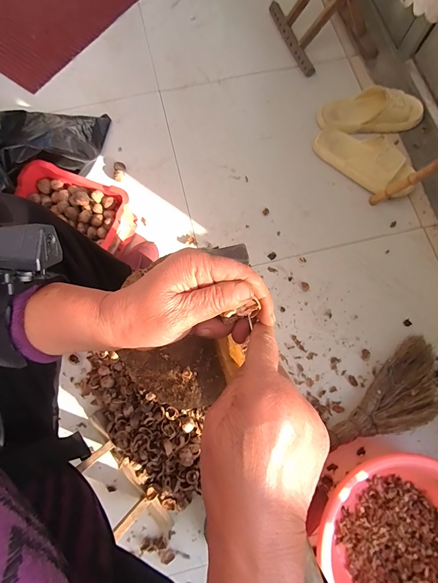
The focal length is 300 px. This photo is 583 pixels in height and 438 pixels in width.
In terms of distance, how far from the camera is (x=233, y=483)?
0.546ft

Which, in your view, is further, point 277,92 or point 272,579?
point 277,92

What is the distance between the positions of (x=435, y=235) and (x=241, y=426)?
0.875m

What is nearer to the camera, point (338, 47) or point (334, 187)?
point (334, 187)

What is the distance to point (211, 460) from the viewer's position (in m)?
0.178

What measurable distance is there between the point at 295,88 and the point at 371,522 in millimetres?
1153

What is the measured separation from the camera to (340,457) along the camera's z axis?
65.2 cm

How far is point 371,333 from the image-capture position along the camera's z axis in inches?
28.85

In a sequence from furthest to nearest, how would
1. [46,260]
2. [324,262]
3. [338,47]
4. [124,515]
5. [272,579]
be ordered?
[338,47]
[324,262]
[124,515]
[46,260]
[272,579]

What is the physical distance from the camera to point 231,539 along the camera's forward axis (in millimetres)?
161

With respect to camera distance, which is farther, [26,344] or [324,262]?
[324,262]

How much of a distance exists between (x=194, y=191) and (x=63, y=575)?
79.4cm

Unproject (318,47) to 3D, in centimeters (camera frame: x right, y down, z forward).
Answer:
(31.6, -77.6, 95.4)

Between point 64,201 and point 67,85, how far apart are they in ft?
1.536

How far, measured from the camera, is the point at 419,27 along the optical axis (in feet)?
2.737

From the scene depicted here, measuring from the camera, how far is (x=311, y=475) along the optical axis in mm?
187

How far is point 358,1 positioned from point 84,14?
865 millimetres

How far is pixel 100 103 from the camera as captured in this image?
2.916 ft

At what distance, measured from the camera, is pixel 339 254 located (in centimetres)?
78.4

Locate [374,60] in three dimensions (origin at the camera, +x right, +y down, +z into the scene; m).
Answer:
(0.496, -0.741, 0.960)

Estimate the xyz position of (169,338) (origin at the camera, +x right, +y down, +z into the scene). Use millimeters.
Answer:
(-34, 33, 208)

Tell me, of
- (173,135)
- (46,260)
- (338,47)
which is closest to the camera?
(46,260)

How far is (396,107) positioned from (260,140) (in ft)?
1.241
